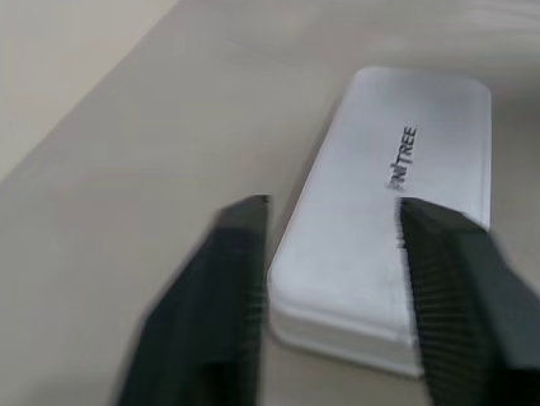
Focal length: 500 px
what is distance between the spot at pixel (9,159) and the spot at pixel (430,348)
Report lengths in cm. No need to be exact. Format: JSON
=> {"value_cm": 27}
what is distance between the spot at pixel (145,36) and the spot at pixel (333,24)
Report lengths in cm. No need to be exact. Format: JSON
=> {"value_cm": 14}
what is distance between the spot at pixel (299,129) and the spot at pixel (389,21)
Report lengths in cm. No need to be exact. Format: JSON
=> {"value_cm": 15}
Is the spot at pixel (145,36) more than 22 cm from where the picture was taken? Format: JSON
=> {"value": true}
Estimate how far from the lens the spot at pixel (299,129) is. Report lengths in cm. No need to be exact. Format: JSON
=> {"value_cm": 28}
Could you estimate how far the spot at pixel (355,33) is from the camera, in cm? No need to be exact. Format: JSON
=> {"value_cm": 36}
